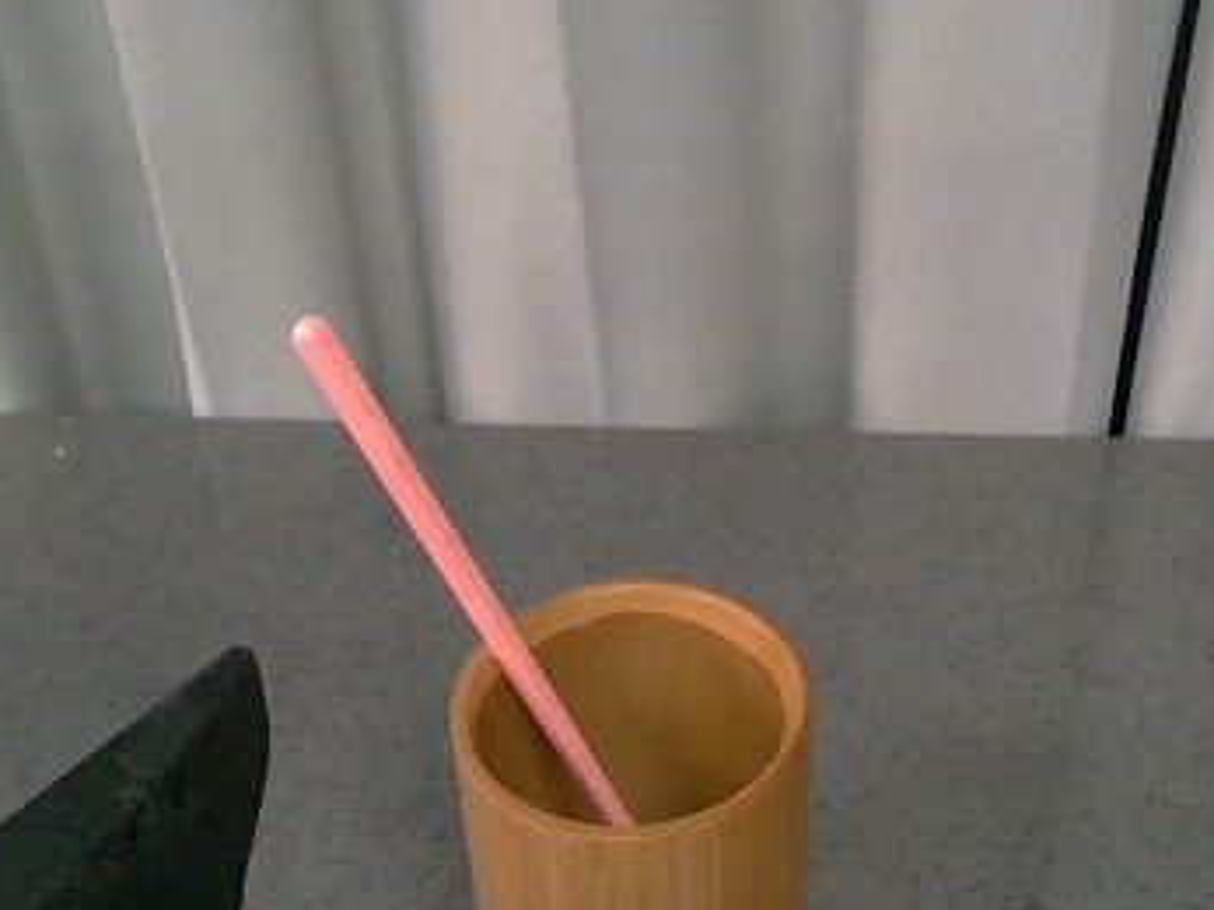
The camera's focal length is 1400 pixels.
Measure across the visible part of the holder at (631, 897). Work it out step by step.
Physical size ≈ 7.8 cm
Edge pixels: (474, 882), (806, 882)
Apparent size = 806 − 474 = 332 px
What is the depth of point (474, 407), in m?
0.657
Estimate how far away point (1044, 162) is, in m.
0.576
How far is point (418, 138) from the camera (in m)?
0.597
